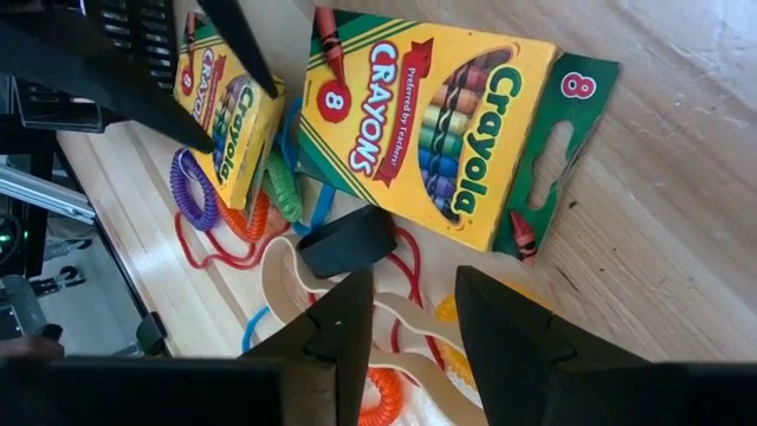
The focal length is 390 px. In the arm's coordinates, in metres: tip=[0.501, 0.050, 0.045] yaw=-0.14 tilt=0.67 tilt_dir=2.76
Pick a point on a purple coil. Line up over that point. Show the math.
Purple coil: pixel (201, 217)
Going straight down, the gripper lands at: (472, 249)
Offset right in the picture ≈ -0.194 m
Offset up in the picture ≈ -0.015 m, after correcting for the viewing angle (in raw pixels, the point is above the landing spot)
Picture right, in the arm's axes = (cos(yaw), sin(yaw)) = (cos(-0.14), sin(-0.14)) = (0.990, -0.140)
Picture up, in the arm's axes = (-sin(yaw), cos(yaw)) = (0.140, 0.990)
Move = offset right × picture right + offset up × picture up = -0.194 × (0.990, -0.140) + (-0.015) × (0.140, 0.990) = (-0.194, 0.012) m
Target = tip + move = (0.501, 0.050) + (-0.194, 0.012) = (0.307, 0.062) m
Length of the move = √((-0.194)² + 0.012²) = 0.194 m
Lined up before the move (within 0.02 m)? 0.194 ≥ 0.02, so no
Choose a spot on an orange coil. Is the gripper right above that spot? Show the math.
Orange coil: pixel (387, 386)
Going straight down, the gripper lands at: (472, 249)
Offset right in the picture ≈ -0.042 m
Offset up in the picture ≈ -0.079 m
Picture right, in the arm's axes = (cos(yaw), sin(yaw)) = (cos(-0.14), sin(-0.14)) = (0.990, -0.140)
Picture up, in the arm's axes = (-sin(yaw), cos(yaw)) = (0.140, 0.990)
Move = offset right × picture right + offset up × picture up = -0.042 × (0.990, -0.140) + (-0.079) × (0.140, 0.990) = (-0.053, -0.072) m
Target = tip + move = (0.501, 0.050) + (-0.053, -0.072) = (0.448, -0.022) m
Length of the move = √((-0.053)² + (-0.072)²) = 0.089 m
Lined up (within 0.02 m)? 0.089 ≥ 0.02, so no
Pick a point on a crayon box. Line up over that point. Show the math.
Crayon box: pixel (424, 135)
Going straight down, the gripper lands at: (472, 249)
Offset right in the picture ≈ -0.021 m
Offset up in the picture ≈ 0.039 m
Picture right, in the arm's axes = (cos(yaw), sin(yaw)) = (cos(-0.14), sin(-0.14)) = (0.990, -0.140)
Picture up, in the arm's axes = (-sin(yaw), cos(yaw)) = (0.140, 0.990)
Move = offset right × picture right + offset up × picture up = -0.021 × (0.990, -0.140) + 0.039 × (0.140, 0.990) = (-0.015, 0.042) m
Target = tip + move = (0.501, 0.050) + (-0.015, 0.042) = (0.486, 0.092) m
Length of the move = √((-0.015)² + 0.042²) = 0.045 m
Lined up before the move (within 0.02 m)? 0.045 ≥ 0.02, so no
